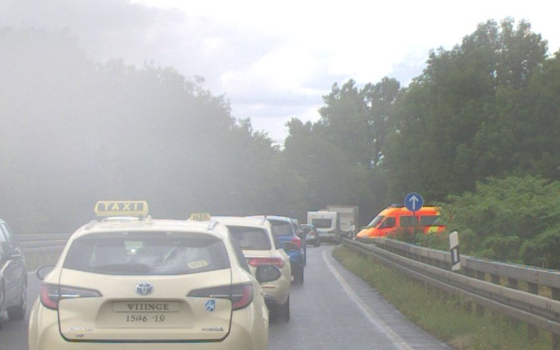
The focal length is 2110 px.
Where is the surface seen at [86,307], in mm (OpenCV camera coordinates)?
(-1357, 923, 14776)

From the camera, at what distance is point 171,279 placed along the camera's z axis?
48.6 ft

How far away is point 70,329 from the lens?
14.7 m

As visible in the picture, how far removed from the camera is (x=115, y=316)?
1473 centimetres

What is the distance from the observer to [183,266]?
54.8ft

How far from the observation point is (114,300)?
14735 mm

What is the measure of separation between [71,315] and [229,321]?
1.10m

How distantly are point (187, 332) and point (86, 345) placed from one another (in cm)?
71

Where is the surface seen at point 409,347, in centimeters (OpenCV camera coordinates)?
(149, 197, 2426)

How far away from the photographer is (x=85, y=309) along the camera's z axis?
1474cm

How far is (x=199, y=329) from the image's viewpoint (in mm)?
14734

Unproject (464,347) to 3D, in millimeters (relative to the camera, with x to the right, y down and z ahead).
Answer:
(2169, 2005, 24805)

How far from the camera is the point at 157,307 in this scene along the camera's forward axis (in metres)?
14.7

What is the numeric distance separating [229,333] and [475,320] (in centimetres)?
1190

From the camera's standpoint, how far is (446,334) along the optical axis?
2700cm
